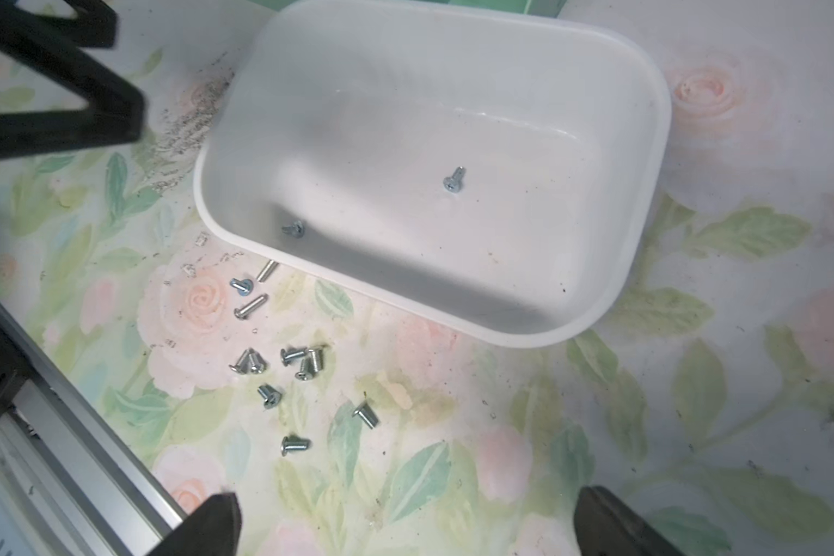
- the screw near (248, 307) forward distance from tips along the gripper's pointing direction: 17.2cm
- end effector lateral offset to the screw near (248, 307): left by 10.9cm
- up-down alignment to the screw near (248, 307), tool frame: down by 4.0cm
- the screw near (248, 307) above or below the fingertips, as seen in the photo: above
